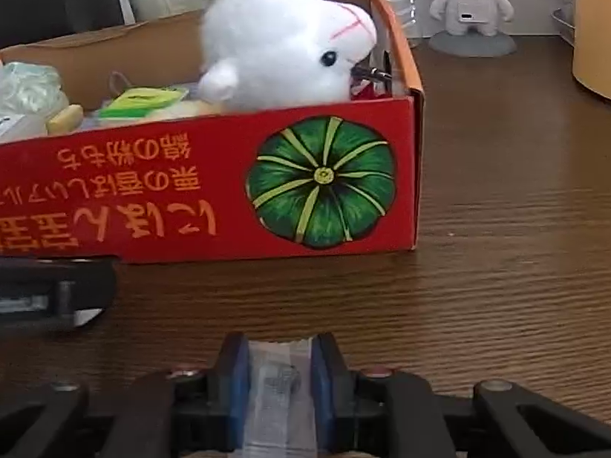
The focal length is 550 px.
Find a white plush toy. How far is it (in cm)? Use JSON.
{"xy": [279, 44], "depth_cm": 18.4}
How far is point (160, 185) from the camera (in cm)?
22.4
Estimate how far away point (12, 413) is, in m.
0.077
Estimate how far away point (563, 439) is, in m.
0.073
